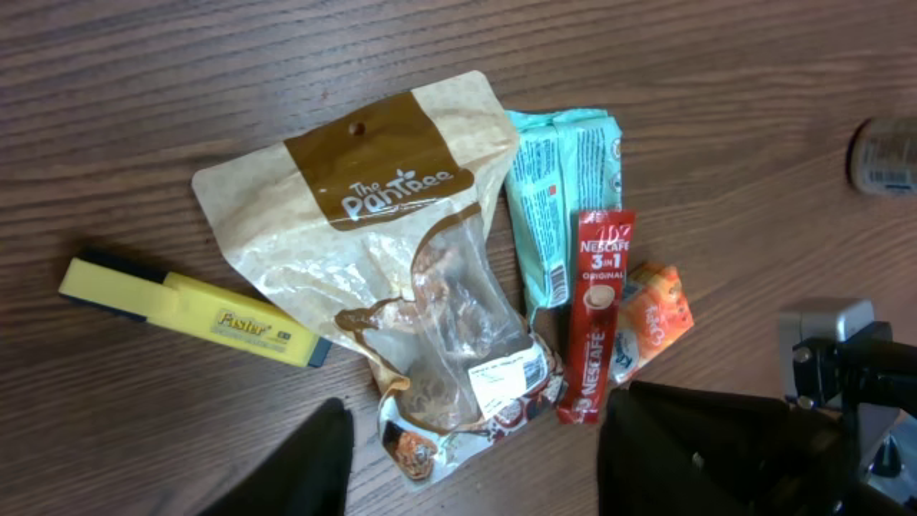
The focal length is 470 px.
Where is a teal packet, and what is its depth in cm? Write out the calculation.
Pixel: (565, 172)
Endpoints: (563, 112), (563, 304)
Size in the image = 304 - 112 = 192 px
True size ~ 11.5 cm
Distance = focal length * true size / size in the image = 470 * 11.5 / 192 = 28.2 cm
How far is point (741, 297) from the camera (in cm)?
38.8
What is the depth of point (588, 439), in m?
0.348
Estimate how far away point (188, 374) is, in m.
0.228
